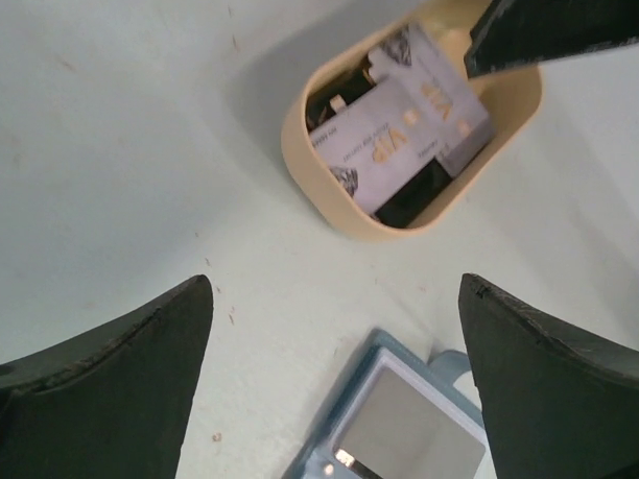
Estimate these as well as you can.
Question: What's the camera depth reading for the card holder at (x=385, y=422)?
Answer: roughly 24.0 cm

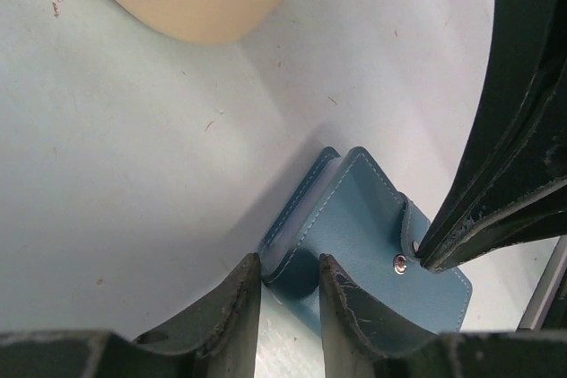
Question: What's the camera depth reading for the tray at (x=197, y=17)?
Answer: roughly 12.6 cm

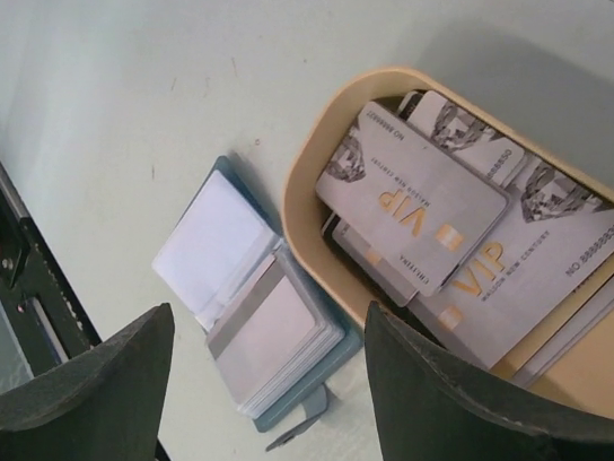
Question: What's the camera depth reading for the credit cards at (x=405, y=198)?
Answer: roughly 22.4 cm

